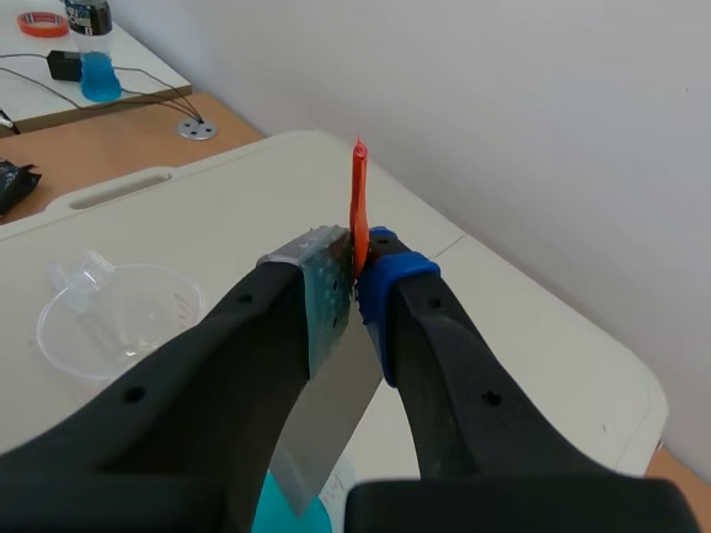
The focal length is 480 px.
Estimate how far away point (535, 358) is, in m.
0.47
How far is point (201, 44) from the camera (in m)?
1.00
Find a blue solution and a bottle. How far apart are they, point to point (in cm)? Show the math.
Blue solution: pixel (100, 83), depth ≈ 92.8 cm
Bottle: pixel (89, 12), depth ≈ 82.1 cm
Offset in the image plane ≈ 10.0 cm
Depth offset = 92.8 - 82.1 = 10.7 cm
Total distance = √(offset in the image plane² + depth offset²) = √(10.0² + 10.7²) = 14.6 cm
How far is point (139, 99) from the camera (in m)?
0.98
